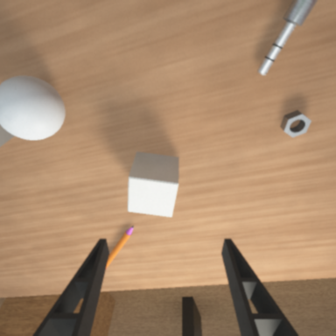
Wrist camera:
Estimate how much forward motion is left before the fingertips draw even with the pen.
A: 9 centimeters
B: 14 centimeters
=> A
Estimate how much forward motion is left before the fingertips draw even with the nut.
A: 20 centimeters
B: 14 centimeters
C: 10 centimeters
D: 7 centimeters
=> D
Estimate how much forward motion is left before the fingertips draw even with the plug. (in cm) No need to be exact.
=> 6 centimeters
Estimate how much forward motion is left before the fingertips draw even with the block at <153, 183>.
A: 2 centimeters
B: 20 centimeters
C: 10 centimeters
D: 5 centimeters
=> D
